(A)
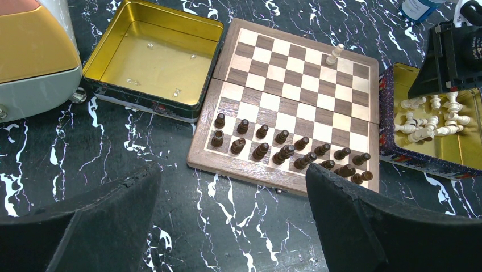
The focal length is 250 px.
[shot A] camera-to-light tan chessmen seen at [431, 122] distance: 17.1 inches
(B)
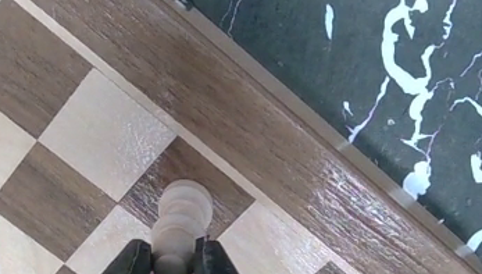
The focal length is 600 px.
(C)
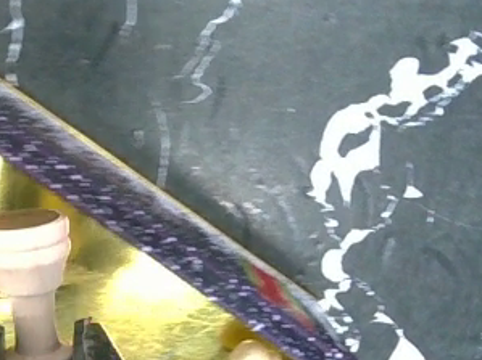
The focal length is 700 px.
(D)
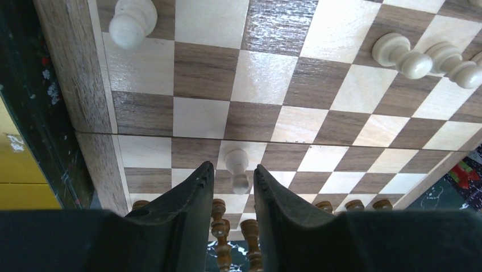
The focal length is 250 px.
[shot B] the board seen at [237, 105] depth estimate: 6.7 inches
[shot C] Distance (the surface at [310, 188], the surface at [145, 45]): 2.4 inches
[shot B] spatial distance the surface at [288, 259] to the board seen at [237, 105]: 2.0 inches
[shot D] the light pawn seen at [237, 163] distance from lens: 6.3 inches
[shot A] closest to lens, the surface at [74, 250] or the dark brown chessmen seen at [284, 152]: The surface at [74, 250]
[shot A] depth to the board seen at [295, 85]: 16.3 inches
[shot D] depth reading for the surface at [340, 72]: 5.2 inches
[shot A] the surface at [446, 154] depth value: 17.0 inches
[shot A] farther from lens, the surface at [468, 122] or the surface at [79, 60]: The surface at [468, 122]
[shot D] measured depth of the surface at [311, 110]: 5.8 inches
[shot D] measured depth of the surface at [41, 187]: 7.6 inches
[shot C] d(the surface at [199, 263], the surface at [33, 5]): 3.1 inches
